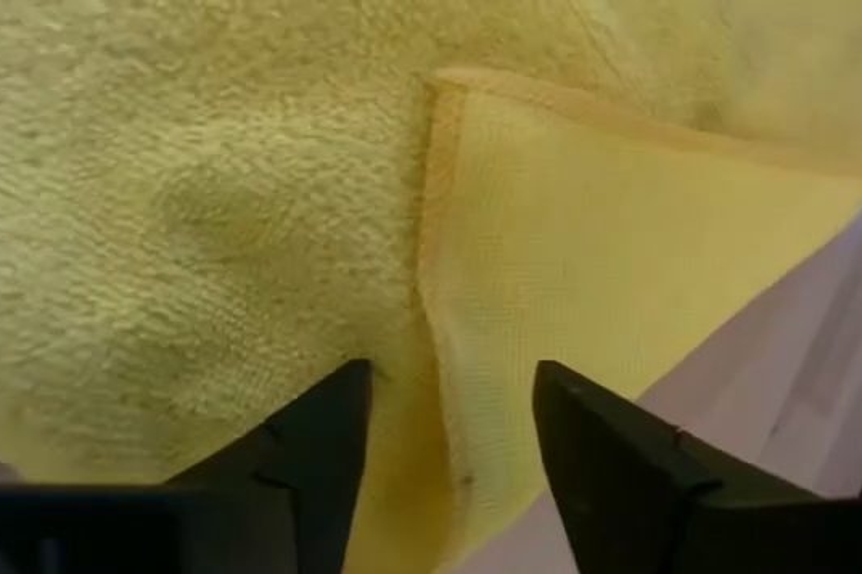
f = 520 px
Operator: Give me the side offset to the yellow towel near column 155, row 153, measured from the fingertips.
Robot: 0.051 m to the left
